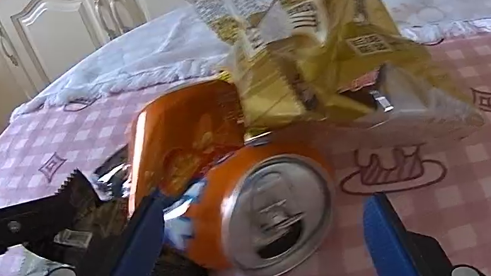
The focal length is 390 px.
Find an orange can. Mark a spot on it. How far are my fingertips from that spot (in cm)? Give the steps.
Where the fingertips would meet: at (267, 209), depth ≈ 12.9 cm
Orange can: at (255, 215), depth ≈ 14.2 cm
Forward = object depth - fingertip depth = 14.2 - 12.9 = 1.3 cm
Right of the fingertips ≈ -0.4 cm
Down from the fingertips ≈ 0.6 cm
Distance = √(forward² + right² + down²) = √(1.3² + (-0.4)² + 0.6²) = 1.5 cm
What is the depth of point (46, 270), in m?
0.178
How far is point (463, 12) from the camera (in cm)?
29.7
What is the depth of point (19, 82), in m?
1.079
